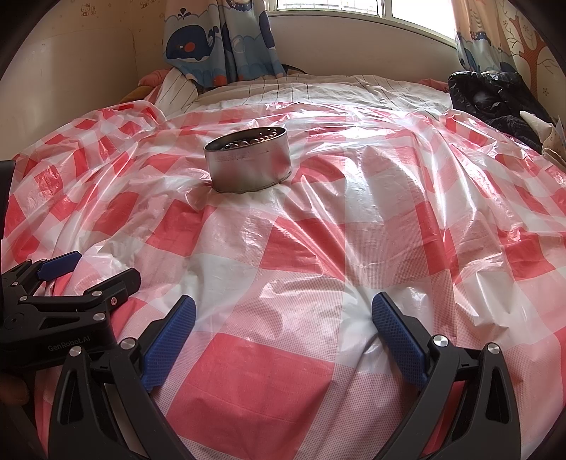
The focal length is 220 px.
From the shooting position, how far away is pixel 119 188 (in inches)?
8.60

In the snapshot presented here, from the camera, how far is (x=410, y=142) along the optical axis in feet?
0.73

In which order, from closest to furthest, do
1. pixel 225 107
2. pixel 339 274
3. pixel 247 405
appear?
1. pixel 247 405
2. pixel 339 274
3. pixel 225 107

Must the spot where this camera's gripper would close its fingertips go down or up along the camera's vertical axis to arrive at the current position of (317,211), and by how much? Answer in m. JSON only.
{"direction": "up", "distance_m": 0.059}

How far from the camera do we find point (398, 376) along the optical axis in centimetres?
7.4

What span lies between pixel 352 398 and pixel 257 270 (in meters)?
0.10

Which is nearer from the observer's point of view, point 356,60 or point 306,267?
point 306,267

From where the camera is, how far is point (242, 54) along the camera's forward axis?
0.69m

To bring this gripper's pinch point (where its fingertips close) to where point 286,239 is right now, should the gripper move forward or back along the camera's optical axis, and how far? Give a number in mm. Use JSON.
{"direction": "forward", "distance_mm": 26}

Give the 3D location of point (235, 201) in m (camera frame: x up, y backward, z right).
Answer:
(0.033, -0.193, -0.045)

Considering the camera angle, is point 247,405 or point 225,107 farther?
point 225,107

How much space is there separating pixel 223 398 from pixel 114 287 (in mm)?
98

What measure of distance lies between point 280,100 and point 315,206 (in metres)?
0.59

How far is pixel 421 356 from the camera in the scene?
5.9 centimetres

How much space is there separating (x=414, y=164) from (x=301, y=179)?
115mm

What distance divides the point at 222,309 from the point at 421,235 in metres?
0.13

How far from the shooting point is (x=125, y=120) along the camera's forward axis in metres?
0.43

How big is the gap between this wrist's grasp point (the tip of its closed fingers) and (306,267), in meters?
0.02

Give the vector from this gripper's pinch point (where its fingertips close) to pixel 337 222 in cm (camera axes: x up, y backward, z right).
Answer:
(4.8, -3.5, 4.0)

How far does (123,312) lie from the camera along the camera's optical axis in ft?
0.34

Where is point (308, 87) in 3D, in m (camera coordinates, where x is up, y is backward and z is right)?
(0.535, -0.639, 0.085)

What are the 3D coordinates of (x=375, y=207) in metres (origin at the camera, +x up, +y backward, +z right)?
(0.023, -0.158, 0.070)

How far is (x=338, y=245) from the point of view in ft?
0.49

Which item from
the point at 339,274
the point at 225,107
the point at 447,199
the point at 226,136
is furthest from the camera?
the point at 225,107

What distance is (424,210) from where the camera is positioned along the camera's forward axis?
0.13 m

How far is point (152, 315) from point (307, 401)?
97 mm

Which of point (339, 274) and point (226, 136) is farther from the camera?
point (226, 136)
